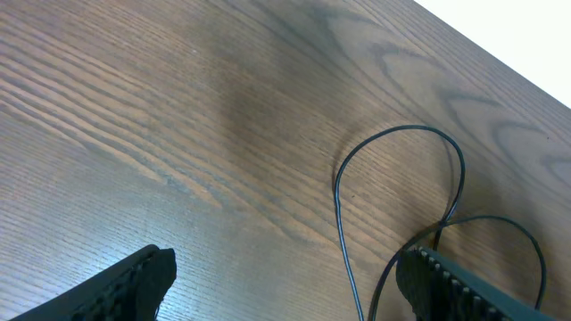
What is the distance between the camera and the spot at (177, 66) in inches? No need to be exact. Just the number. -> 12
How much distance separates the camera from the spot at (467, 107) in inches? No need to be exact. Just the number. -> 16
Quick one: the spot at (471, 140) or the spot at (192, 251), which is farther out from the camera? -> spot at (471, 140)
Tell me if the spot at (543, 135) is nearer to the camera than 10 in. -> nope
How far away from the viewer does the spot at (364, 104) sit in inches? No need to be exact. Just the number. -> 14
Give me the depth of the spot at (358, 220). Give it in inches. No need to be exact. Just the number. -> 13
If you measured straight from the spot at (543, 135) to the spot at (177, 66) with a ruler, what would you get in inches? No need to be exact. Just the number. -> 20
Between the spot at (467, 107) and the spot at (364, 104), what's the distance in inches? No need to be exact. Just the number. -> 6
